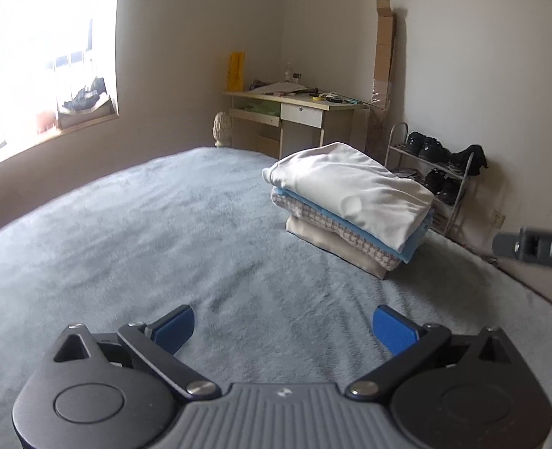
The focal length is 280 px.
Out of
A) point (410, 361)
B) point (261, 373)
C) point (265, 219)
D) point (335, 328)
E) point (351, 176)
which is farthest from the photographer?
point (265, 219)

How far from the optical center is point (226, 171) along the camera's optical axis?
2.924 feet

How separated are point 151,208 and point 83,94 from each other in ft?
4.83

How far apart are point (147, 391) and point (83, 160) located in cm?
173.7

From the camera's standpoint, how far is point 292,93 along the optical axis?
1.57 metres

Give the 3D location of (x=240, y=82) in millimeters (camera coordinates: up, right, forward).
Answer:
(977, -245, 1722)

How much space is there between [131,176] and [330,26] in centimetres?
158.2

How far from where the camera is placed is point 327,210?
1.545 feet

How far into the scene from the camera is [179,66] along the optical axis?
150.3 cm

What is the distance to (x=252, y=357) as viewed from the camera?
34.4 centimetres

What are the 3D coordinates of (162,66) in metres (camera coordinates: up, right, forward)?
(1.002, -0.708, 1.434)

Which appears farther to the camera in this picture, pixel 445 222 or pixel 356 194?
pixel 445 222

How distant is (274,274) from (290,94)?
1.37 m

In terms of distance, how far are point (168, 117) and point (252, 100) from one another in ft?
1.81

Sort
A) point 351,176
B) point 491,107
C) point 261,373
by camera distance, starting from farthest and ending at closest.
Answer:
point 491,107 > point 351,176 > point 261,373

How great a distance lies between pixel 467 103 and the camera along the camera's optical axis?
3.670 feet

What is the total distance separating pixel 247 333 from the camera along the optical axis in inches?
14.98

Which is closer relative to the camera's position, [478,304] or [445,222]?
[478,304]

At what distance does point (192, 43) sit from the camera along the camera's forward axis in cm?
147.1

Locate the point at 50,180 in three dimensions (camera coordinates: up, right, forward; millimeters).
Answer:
(285, -1310, 1204)

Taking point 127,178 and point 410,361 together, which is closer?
point 410,361

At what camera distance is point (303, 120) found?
141.0cm

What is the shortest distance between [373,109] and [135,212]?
4.576 feet
